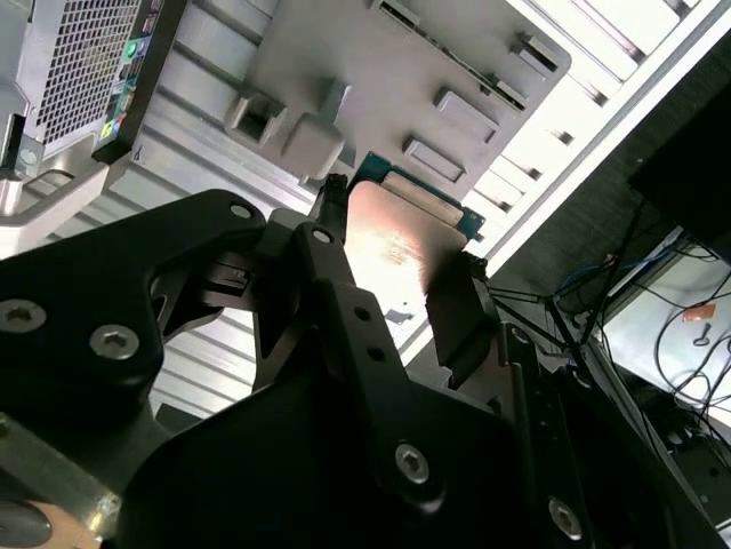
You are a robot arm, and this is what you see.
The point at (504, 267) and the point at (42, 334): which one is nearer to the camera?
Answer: the point at (42, 334)
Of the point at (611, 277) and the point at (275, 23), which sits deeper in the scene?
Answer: the point at (611, 277)
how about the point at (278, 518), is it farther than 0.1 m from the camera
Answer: no
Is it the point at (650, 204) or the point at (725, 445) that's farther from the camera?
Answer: the point at (725, 445)
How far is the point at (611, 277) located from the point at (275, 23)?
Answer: about 1.19 m
